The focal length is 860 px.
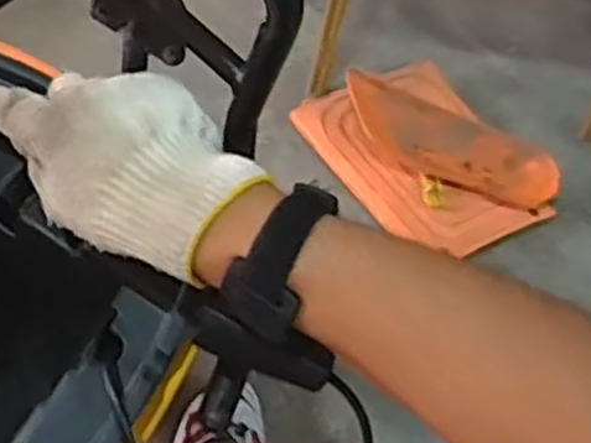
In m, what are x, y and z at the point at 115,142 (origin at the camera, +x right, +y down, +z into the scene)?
(-0.087, -0.038, 0.411)

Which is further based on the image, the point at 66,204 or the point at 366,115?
the point at 366,115

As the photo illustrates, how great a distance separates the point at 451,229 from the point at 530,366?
876 mm

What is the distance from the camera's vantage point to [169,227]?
0.390 meters

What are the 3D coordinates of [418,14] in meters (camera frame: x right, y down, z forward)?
(0.231, -0.398, 1.655)

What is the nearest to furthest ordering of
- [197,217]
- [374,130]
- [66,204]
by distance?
[197,217], [66,204], [374,130]

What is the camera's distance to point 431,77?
1449mm

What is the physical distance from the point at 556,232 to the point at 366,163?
0.294 meters

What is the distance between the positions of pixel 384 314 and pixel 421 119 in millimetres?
974

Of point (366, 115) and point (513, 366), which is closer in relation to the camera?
point (513, 366)

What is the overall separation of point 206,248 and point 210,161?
44mm

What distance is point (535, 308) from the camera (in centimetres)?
35.3

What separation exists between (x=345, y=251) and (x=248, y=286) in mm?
45

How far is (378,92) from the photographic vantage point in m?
1.276

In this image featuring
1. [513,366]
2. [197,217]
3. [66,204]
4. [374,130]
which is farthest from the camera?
[374,130]

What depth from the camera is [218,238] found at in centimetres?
38.5

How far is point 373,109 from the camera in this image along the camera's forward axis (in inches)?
50.19

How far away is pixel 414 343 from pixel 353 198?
95.5 centimetres

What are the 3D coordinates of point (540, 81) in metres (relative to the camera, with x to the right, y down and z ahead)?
(0.426, -0.249, 1.552)

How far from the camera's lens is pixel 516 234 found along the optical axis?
1.319 metres

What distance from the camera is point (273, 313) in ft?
1.255

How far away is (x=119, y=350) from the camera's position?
472mm

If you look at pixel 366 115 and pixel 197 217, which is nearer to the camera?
pixel 197 217
